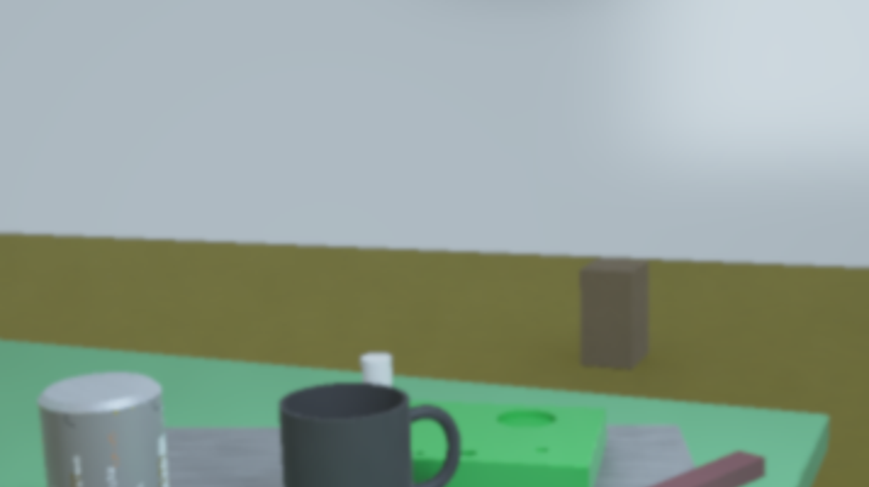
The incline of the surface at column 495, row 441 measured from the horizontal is 0 degrees.
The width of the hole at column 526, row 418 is 0.04 m.
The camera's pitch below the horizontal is 10 degrees.
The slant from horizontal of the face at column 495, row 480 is 90 degrees.
